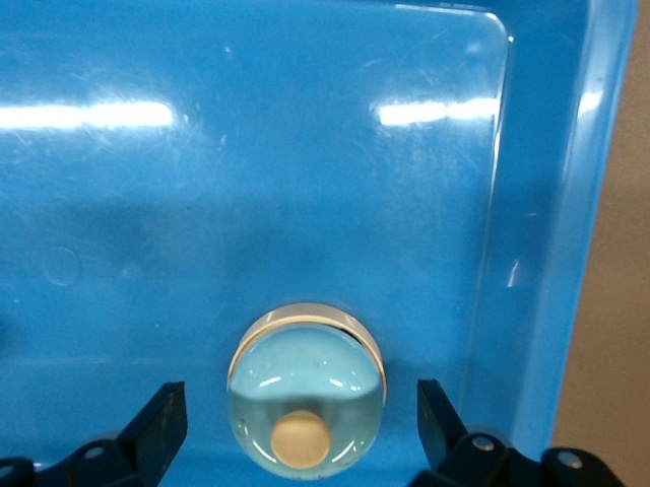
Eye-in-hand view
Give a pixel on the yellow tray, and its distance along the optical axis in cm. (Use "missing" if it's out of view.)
missing

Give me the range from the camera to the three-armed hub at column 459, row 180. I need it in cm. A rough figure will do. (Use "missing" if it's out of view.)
missing

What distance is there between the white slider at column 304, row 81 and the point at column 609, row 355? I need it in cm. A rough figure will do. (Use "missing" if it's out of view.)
missing

Find the tray floor and give the pixel. (Use "missing" if it's out of view.)
column 255, row 183

